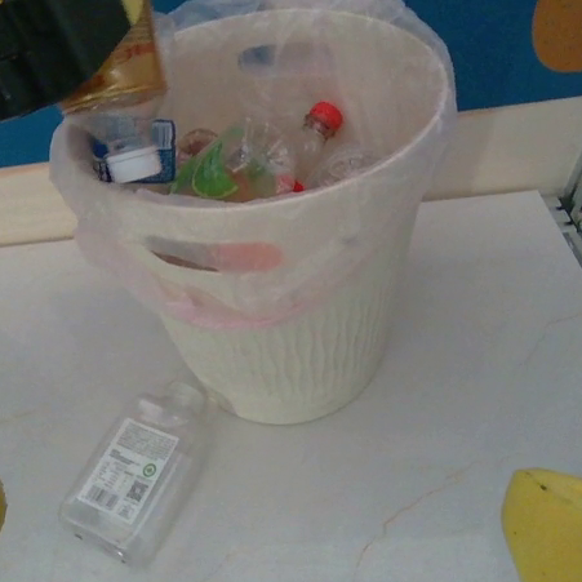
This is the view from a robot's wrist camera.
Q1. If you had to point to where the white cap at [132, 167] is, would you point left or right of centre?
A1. left

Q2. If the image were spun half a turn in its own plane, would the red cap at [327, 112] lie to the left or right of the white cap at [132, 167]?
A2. left

